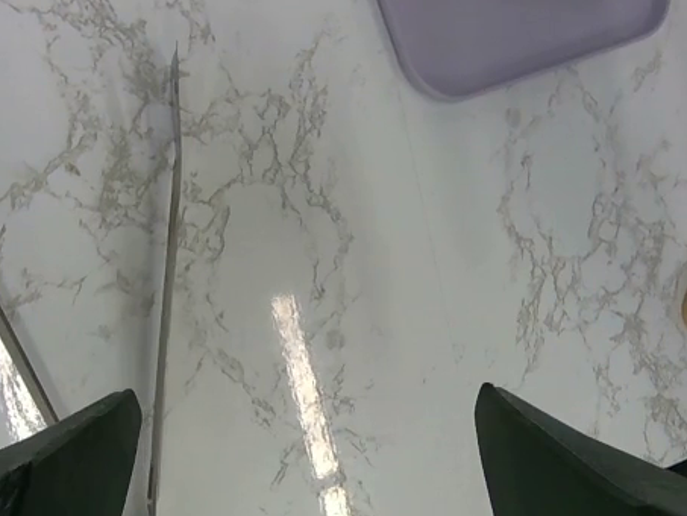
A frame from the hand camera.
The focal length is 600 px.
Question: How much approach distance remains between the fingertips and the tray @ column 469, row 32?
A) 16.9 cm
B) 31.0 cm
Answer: B

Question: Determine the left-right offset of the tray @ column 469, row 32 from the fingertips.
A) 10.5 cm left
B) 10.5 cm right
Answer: B

